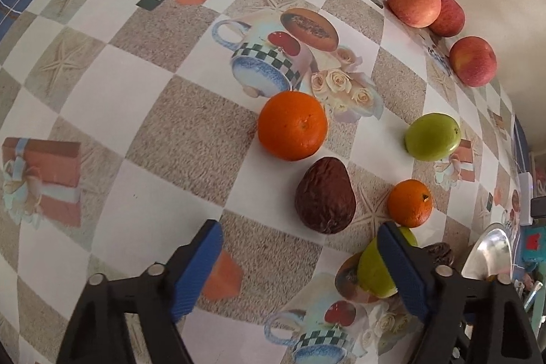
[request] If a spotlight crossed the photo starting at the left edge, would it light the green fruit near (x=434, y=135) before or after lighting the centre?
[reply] After
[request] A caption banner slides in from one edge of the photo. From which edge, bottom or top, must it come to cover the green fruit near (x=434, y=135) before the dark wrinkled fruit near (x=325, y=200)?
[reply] Top
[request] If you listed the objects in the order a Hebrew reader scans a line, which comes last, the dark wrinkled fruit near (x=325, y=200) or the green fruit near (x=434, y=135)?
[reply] The dark wrinkled fruit
